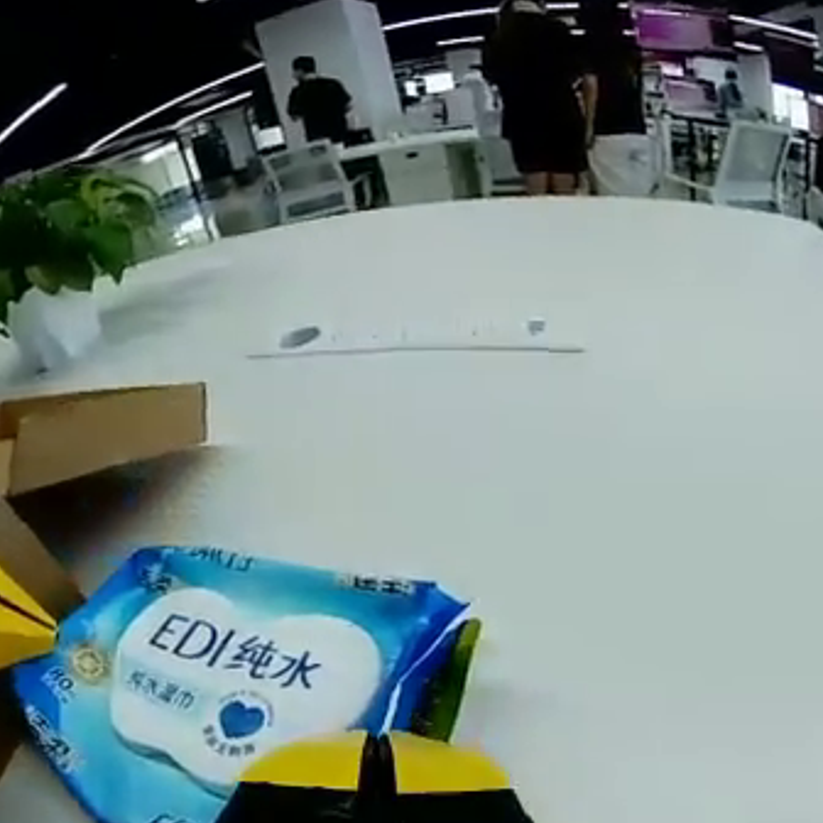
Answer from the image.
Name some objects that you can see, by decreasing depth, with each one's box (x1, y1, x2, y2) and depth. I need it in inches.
1. white office chair: [262, 140, 355, 223]; 110.9 in
2. white desk: [340, 127, 490, 206]; 102.7 in
3. white office chair: [480, 135, 524, 196]; 99.7 in
4. white office chair: [666, 120, 794, 213]; 55.2 in
5. white power strip: [247, 318, 585, 358]; 14.9 in

